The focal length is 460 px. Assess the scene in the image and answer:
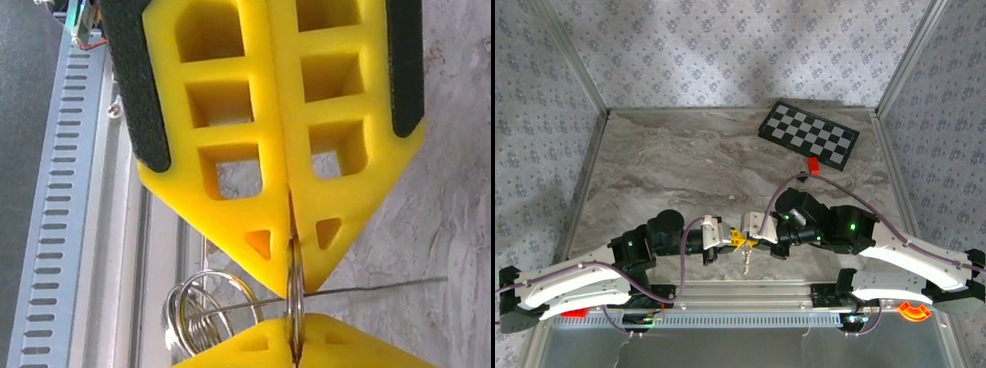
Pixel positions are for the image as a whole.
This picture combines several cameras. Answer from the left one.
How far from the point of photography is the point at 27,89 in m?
0.40

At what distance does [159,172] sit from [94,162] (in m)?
0.32

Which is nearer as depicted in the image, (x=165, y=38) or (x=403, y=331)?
(x=165, y=38)

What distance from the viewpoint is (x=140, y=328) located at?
33.8cm

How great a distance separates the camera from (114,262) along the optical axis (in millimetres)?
354

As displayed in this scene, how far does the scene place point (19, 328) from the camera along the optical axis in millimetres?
339

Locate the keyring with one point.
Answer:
[297, 293]

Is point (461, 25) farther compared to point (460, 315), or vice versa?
point (461, 25)

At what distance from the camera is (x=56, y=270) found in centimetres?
35.2

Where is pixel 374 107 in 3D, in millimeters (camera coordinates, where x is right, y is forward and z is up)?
(22, 78, 13)

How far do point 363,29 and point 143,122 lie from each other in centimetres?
4.0

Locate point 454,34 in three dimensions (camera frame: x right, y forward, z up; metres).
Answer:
(0.205, 0.429, 0.147)

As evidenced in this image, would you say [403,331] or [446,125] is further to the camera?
[446,125]

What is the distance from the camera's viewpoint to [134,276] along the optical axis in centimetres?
35.0

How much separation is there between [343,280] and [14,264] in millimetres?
242

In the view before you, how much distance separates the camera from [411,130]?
79 mm

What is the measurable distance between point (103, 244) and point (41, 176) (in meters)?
0.08

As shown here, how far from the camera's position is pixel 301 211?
83 mm
